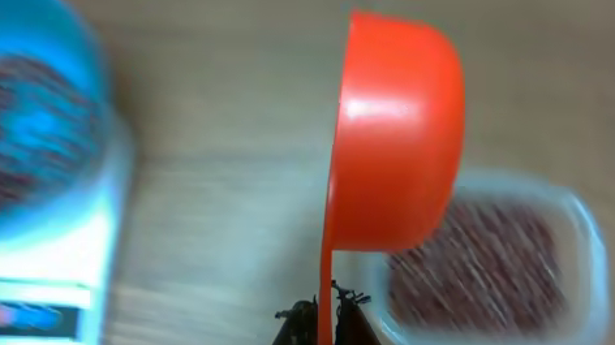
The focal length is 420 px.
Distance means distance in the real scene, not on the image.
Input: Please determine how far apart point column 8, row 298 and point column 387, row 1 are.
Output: About 374 mm.
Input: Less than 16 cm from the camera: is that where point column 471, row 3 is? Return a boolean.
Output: false
